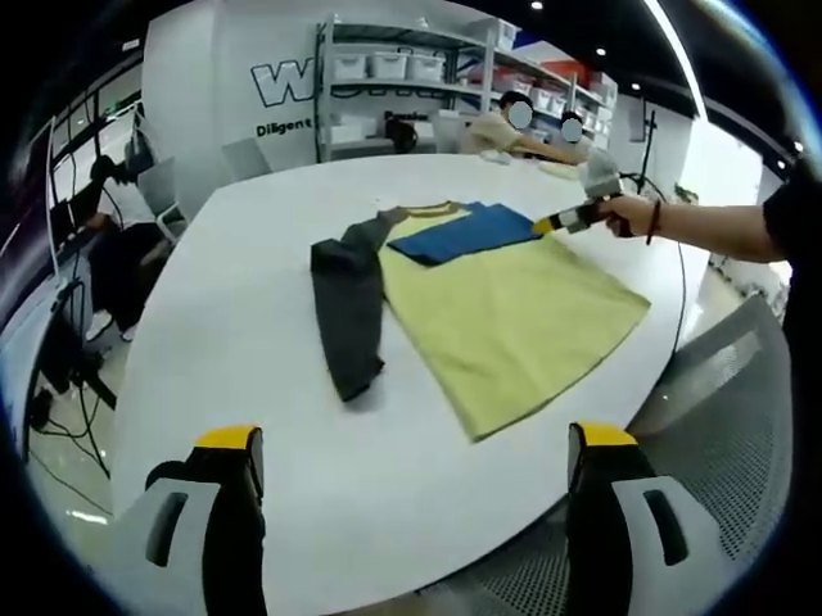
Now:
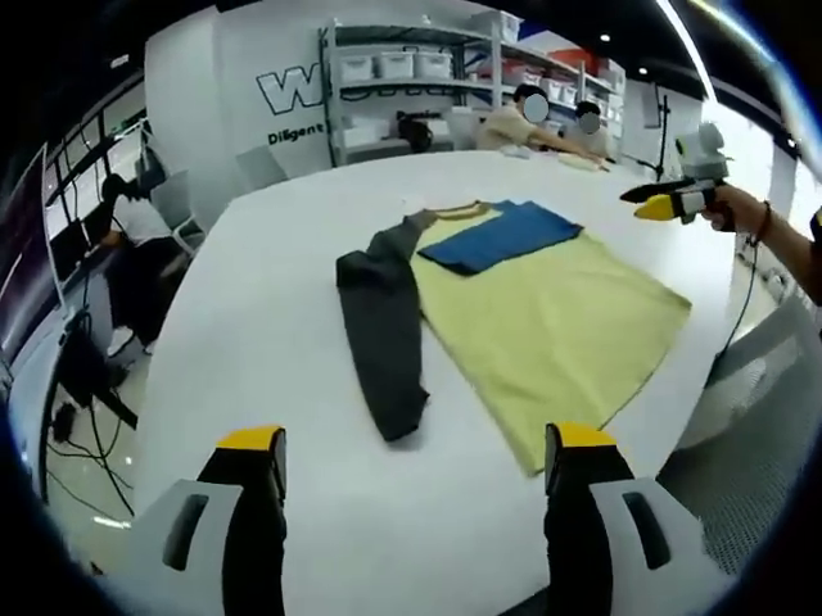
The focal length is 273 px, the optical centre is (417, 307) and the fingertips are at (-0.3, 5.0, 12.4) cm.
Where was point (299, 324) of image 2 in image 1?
[274, 303]
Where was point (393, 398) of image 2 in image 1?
[352, 368]
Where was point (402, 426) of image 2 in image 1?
[356, 387]
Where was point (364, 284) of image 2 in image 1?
[335, 269]
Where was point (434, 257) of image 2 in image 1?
[401, 249]
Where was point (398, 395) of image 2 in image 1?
[357, 365]
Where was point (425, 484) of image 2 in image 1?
[377, 442]
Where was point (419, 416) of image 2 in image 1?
[372, 378]
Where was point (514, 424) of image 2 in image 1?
[461, 394]
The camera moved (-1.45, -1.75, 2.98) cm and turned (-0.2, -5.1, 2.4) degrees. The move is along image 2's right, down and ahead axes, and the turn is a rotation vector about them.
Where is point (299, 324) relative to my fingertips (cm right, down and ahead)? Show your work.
Same point in image 1: (274, 303)
Lens distortion: small
With the camera's turn undone = (274, 303) rotated by (0.2, 5.1, -2.4) degrees = (304, 307)
Shift in y = 307 - 324 = -17 px
Pixels from centre = 307 - 307 = 0 px
Depth = (focal length * move down - pixels from centre * move ahead) / shift = (273 * (-1.75) - 0 * 2.98) / (-17) = (-477.75 - 0) / (-17) = -477.75 / (-17) = 28.1 cm
Right of the camera ≈ -12.9 cm
Down from the camera ≈ 1.8 cm
Offset = (right, down, depth) - fingertips = (-12.9, 1.8, 28.1) - (-0.3, 5.0, 12.4) = (-12.6, -3.2, 15.7) cm
Between the fingers? no
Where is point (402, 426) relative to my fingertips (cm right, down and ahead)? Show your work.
Same point in image 1: (356, 387)
Lens distortion: too large to triangulate
Depth by eye ≈ 17.7 cm
Right of the camera ≈ -1.0 cm
Down from the camera ≈ 8.3 cm
Offset = (right, down, depth) - fingertips = (-1.0, 8.3, 17.7) - (-0.3, 5.0, 12.4) = (-0.7, 3.3, 5.3) cm
Between the fingers? no
